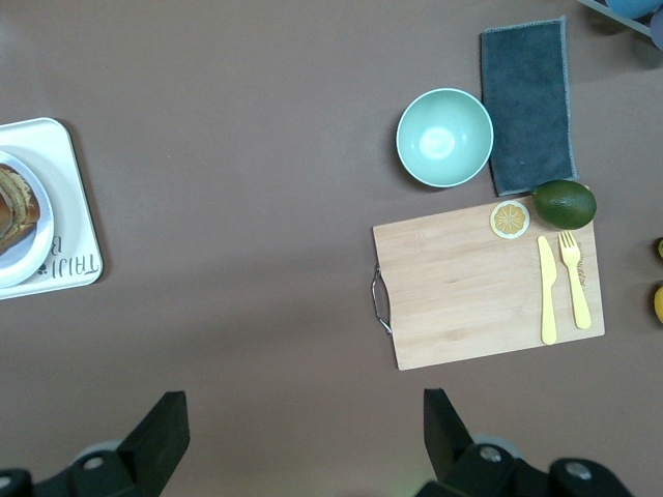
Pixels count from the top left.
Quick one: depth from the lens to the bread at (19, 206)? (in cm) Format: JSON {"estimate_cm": 57.7}
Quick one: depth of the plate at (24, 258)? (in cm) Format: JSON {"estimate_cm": 64.5}
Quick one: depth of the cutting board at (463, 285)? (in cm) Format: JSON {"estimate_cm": 62.1}
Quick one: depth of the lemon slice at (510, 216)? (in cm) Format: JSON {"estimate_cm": 60.2}
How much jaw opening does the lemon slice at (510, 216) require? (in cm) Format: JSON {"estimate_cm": 5.8}
